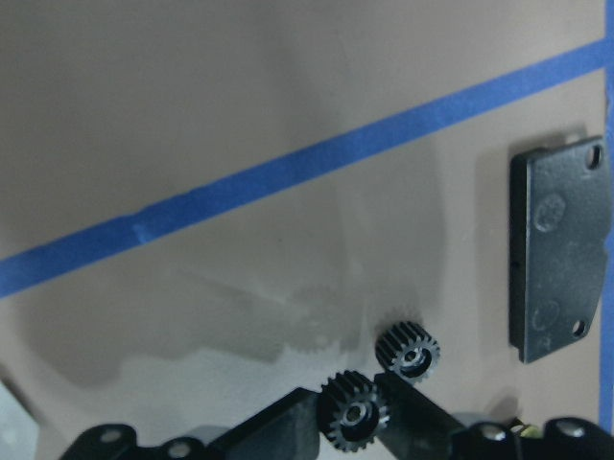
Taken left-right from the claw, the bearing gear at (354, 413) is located 0.1 cm to the right.
